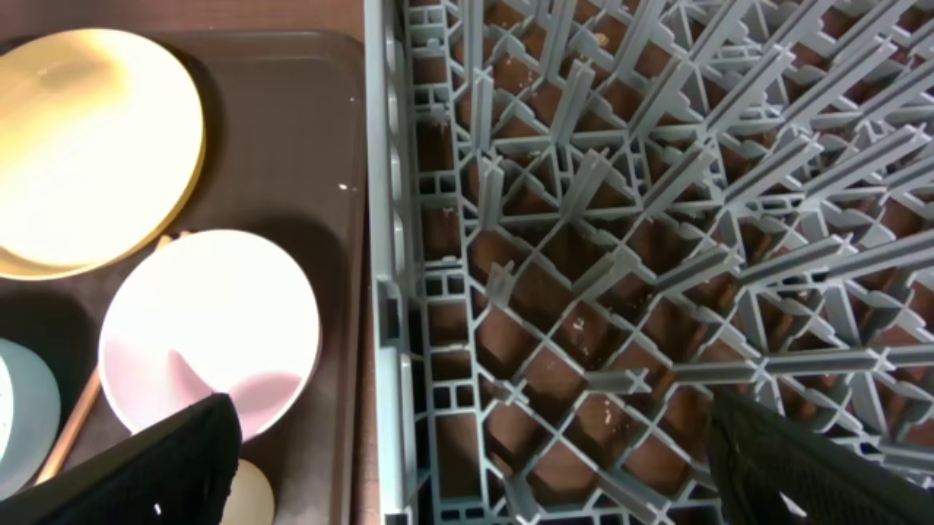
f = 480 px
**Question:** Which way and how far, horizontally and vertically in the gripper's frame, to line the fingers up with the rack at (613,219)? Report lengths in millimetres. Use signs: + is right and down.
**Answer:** +97, +33

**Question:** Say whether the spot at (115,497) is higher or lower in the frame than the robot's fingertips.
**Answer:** lower

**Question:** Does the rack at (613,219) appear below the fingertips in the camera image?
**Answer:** no

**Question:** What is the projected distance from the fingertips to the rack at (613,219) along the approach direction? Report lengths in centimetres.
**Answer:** 22.1

